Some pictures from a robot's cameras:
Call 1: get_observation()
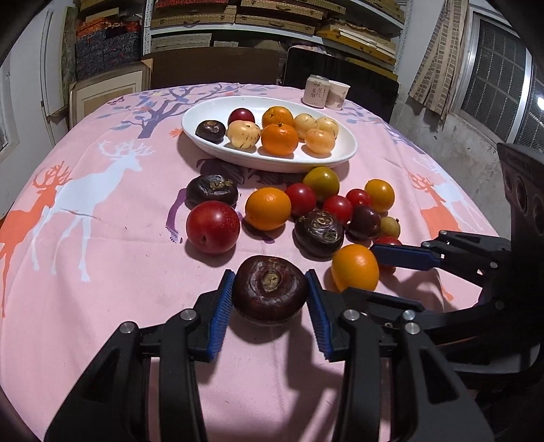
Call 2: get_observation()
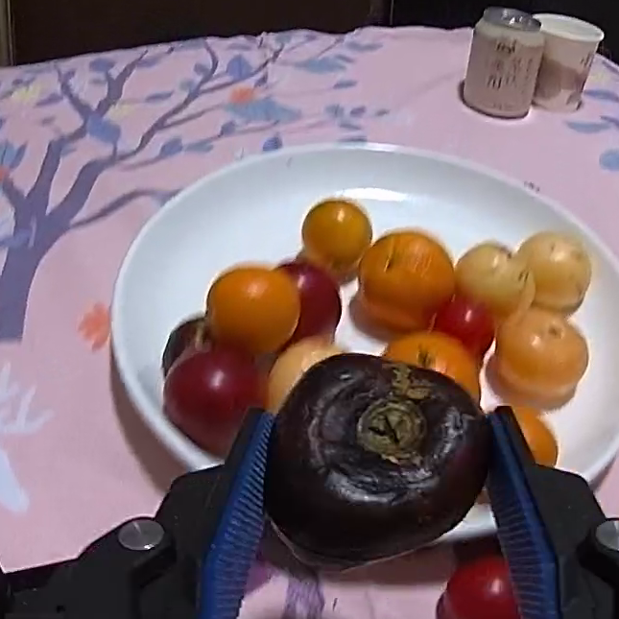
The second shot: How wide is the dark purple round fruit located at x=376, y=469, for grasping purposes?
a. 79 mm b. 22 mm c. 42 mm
c
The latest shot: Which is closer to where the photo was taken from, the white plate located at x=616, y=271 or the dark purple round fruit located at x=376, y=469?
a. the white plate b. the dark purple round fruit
b
